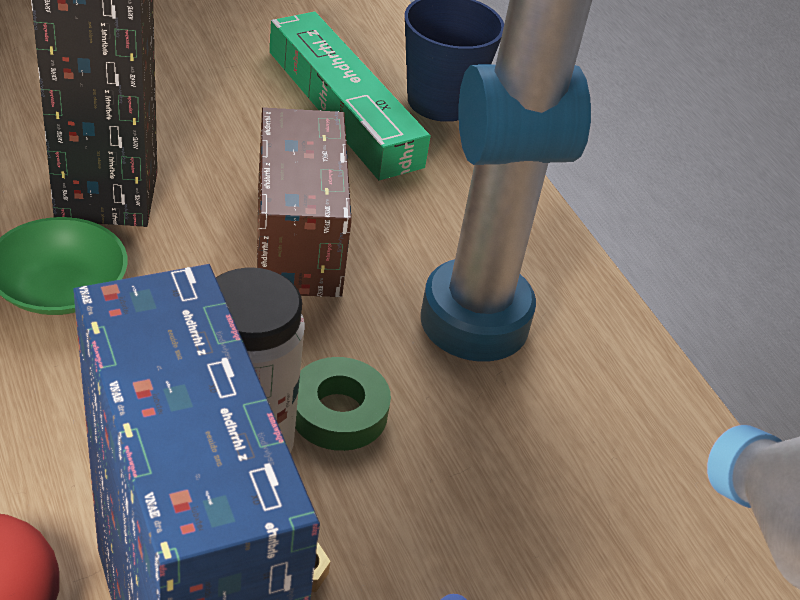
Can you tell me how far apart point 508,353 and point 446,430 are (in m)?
0.083

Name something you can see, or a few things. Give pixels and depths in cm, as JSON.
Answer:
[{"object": "box", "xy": [304, 199], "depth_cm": 84.2}]

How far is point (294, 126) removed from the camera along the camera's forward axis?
0.902m

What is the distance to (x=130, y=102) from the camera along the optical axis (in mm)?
836

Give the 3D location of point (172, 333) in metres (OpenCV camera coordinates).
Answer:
(-0.104, 0.015, 0.545)

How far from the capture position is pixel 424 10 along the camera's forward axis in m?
1.054

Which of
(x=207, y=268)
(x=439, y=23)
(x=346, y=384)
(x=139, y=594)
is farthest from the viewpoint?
(x=439, y=23)

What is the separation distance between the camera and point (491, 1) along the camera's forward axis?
260.5cm

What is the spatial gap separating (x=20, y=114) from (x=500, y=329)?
1.490ft

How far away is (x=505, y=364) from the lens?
0.858 metres

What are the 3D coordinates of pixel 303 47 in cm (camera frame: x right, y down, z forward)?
(-8.5, -22.3, 105.8)

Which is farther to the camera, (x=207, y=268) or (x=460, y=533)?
(x=460, y=533)

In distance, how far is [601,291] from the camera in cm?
92.6

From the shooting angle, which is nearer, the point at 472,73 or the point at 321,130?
the point at 472,73

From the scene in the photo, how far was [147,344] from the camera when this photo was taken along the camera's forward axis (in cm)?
53.9

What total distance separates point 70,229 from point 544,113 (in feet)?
1.204

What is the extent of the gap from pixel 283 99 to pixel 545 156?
1.247ft

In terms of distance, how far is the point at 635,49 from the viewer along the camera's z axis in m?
2.533
